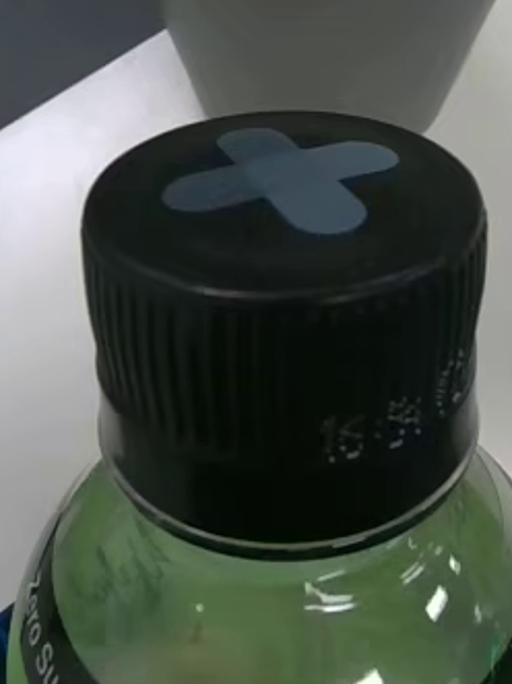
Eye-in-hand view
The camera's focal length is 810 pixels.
The distance from the camera to point (15, 375) exceeds that to point (172, 7) by 12.4 cm.
Judging by eye, point (19, 230) is 47.6 cm from the camera.
The distance from the camera to point (15, 585) is 43.4 cm.
The distance from the camera to point (397, 17) comes out to 29.9 cm.
The distance from the camera to point (19, 523) is 44.1 cm.
The Euclidean distance from point (19, 230) to point (172, 7) measures 19.0 cm.
The z-distance from the camera to point (288, 36) is 30.6 cm.
